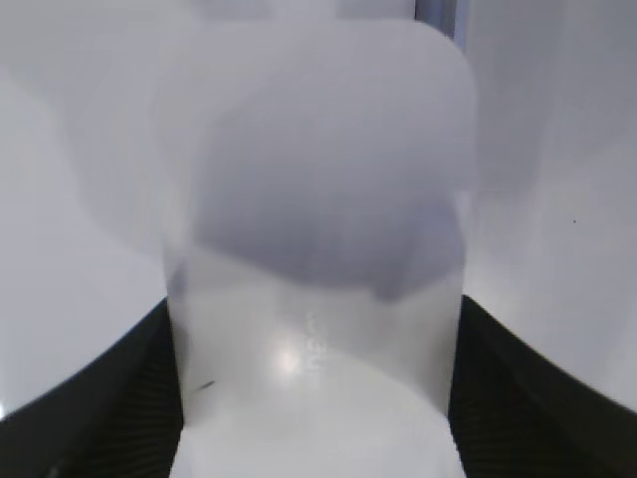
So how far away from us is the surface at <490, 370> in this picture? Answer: About 86 mm from the camera.
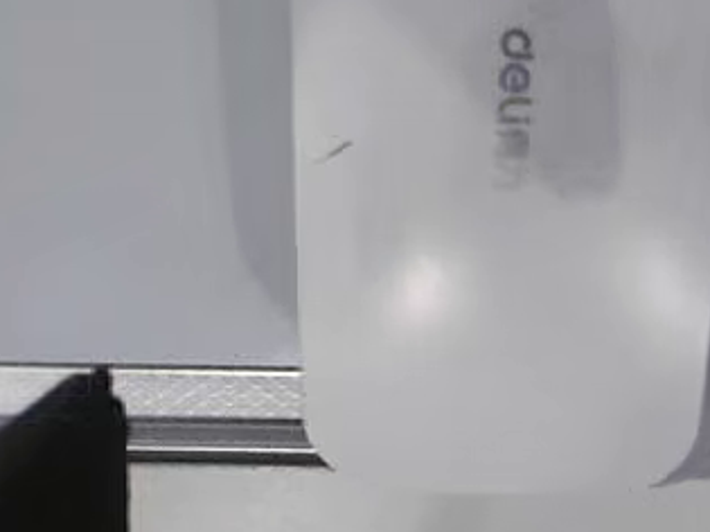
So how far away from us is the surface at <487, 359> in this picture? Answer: About 169 mm from the camera.
